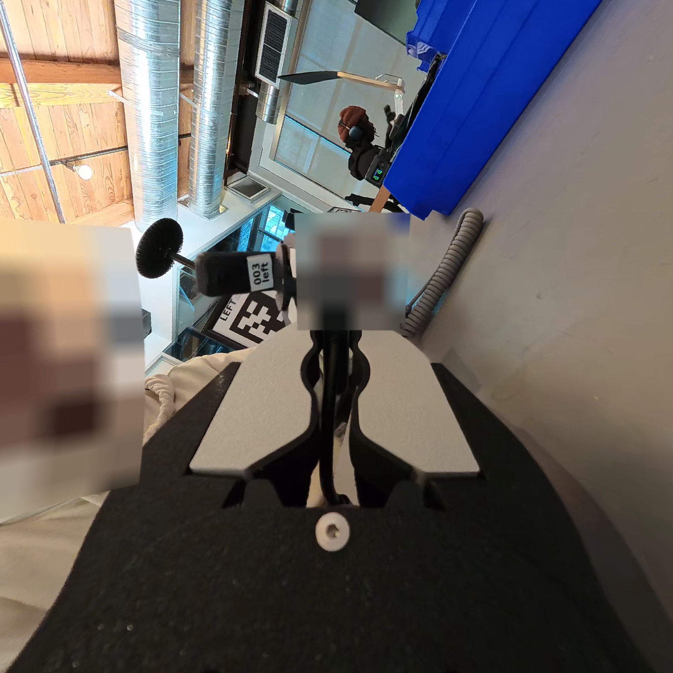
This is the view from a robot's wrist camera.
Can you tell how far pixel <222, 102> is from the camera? 2959 millimetres or so.
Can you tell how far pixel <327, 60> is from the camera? 3964 millimetres or so.
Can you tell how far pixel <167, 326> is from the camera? 3639 millimetres or so.
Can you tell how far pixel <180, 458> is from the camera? 65 millimetres or so.
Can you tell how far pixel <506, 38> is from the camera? 280 millimetres or so.
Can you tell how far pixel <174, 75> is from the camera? 2372 millimetres or so.
